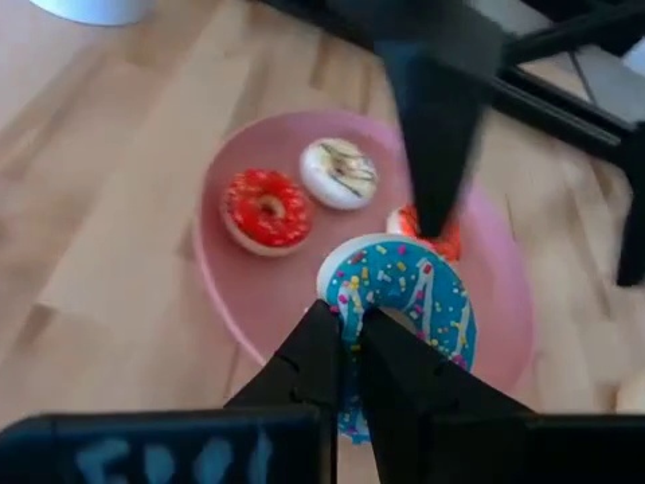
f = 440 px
- more remote of point (320,235) and point (199,252): Point (320,235)
- point (18,406) depth from viewpoint: 15.2 cm
- measured depth of point (524,328): 24.1 cm
